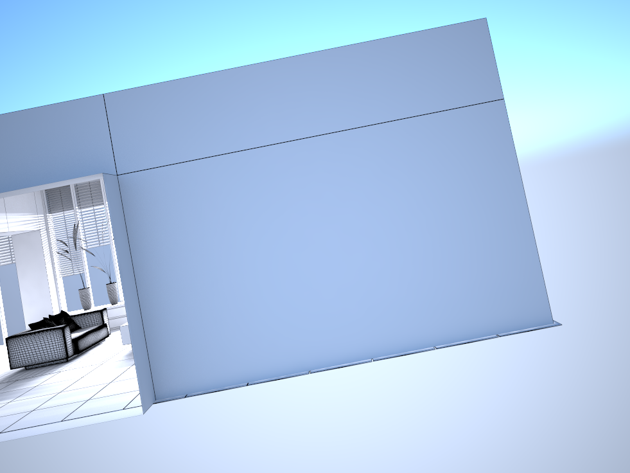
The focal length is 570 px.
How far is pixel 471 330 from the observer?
5.57 m

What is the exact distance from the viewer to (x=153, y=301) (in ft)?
18.5

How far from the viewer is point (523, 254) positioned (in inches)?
217

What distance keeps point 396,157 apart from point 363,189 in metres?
0.45

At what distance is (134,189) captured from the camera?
560 centimetres

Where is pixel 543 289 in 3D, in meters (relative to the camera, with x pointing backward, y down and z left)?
(-5.53, 0.51, -2.20)

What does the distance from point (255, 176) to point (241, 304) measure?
1.26m

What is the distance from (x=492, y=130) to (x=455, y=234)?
1092 millimetres

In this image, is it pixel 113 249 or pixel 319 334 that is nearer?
pixel 319 334

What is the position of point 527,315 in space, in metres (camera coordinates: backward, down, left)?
(-5.55, 0.75, -2.04)

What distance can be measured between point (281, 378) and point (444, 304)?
1715 millimetres

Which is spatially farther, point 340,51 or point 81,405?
point 81,405

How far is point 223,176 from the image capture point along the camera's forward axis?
5.57m

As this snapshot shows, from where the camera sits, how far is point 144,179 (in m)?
5.59

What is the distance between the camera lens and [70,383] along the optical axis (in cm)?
722

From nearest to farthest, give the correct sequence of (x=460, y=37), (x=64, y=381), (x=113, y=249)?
(x=460, y=37), (x=64, y=381), (x=113, y=249)

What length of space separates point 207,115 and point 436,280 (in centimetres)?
277

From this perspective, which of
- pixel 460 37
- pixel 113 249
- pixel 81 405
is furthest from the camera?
pixel 113 249

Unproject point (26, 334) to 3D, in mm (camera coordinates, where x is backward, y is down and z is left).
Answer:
(-8653, 1442, 4293)

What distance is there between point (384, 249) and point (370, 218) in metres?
0.33

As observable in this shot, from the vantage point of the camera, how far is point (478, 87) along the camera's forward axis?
5.45 m

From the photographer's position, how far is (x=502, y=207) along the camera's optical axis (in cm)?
550

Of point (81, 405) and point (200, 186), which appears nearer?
point (200, 186)
